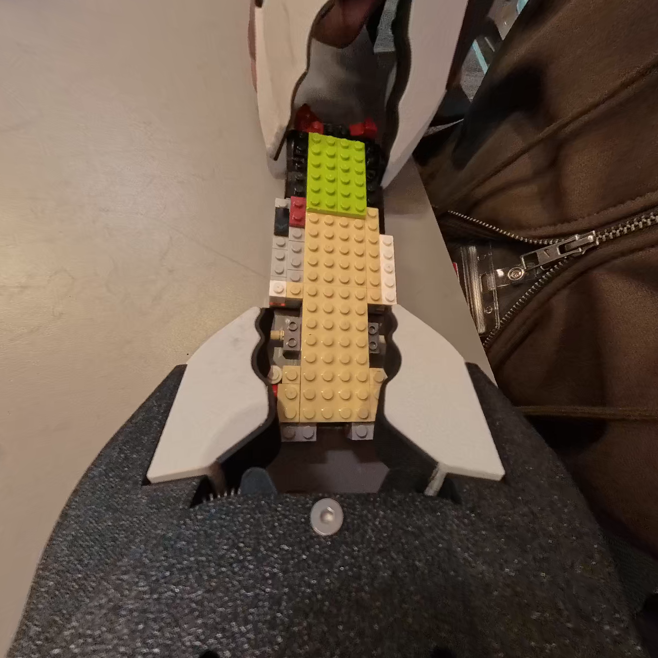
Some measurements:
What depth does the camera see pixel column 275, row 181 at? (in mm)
167 millimeters.

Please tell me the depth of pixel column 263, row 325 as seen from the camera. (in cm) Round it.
12 centimeters.

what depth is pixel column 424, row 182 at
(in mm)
207 millimeters.

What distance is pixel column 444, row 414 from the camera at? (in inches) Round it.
3 inches.

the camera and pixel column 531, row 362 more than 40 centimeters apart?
No.

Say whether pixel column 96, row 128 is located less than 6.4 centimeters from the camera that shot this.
No.

